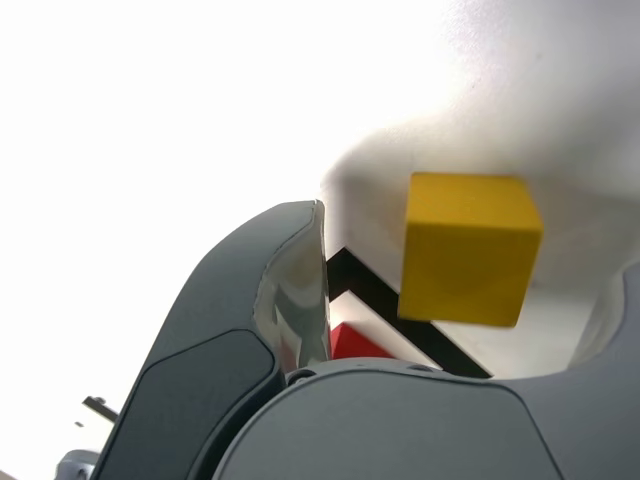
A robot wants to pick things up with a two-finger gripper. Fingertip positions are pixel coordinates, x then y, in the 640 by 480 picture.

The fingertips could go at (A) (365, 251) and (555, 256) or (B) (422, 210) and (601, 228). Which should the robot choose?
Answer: A

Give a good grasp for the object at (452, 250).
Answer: [[378, 225], [546, 237]]

